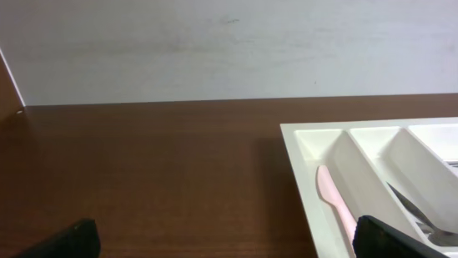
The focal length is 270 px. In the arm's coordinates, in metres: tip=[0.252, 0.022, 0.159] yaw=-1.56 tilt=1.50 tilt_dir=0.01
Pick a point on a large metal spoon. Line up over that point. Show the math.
Large metal spoon: at (443, 238)
Going straight down, the gripper lands: below the image
Error right in the image ~ 0.213 m
Error up in the image ~ 0.119 m
Image right, in the arm's axes = (cos(yaw), sin(yaw)) = (cos(-1.56), sin(-1.56)) = (0.011, -1.000)
Image up, in the arm's axes = (-sin(yaw), cos(yaw)) = (1.000, 0.011)
Move = error right * image right + error up * image up = 0.213 * (0.011, -1.000) + 0.119 * (1.000, 0.011) = (0.121, -0.212) m
Target = tip + move = (0.252, 0.022) + (0.121, -0.212) = (0.373, -0.190) m
Distance to move = sqrt(0.121**2 + (-0.212)**2) = 0.244 m
Lined up before the move (within 0.02 m)? 0.244 >= 0.02, so no
